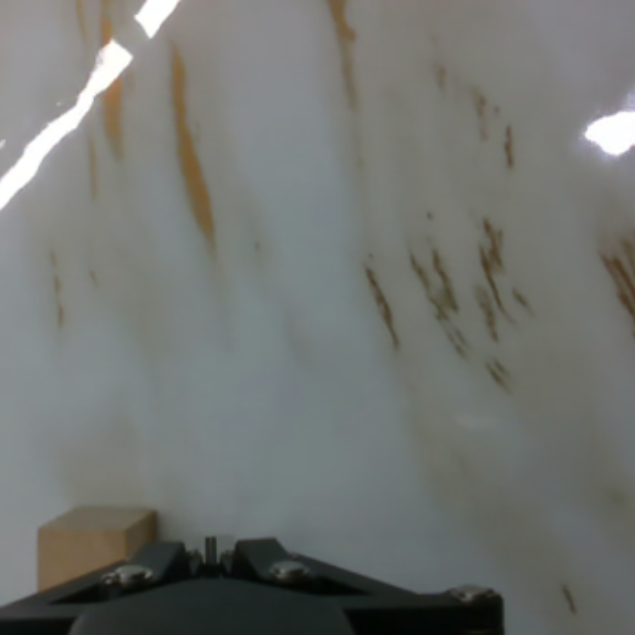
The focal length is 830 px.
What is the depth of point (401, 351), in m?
0.27
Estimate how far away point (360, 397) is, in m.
0.27
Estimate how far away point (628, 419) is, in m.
0.25
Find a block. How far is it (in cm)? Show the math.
Position in the image: (94, 534)
Edge pixels: (37, 557), (155, 512)
Span in pixels = √((155 - 37)² + (557 - 512)²) = 126 px
True span ≈ 4.1 cm
Distance = focal length · true span / span in pixels = 830 · 4.1 / 126 = 27.0 cm
